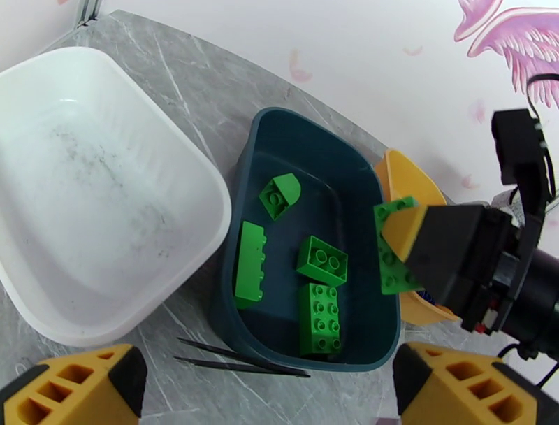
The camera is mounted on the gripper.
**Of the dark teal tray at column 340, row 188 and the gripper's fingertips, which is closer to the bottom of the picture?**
The gripper's fingertips

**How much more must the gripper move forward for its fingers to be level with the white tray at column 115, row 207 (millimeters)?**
Approx. 138 mm

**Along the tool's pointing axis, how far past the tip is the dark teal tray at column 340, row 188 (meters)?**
Approx. 0.275 m

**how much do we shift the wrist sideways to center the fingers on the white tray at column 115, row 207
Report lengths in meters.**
Left 0.130 m

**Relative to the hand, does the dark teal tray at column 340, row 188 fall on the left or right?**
Right

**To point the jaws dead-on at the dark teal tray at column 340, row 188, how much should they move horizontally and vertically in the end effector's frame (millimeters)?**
Right 83 mm, then down 46 mm

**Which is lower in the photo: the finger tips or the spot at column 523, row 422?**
The spot at column 523, row 422

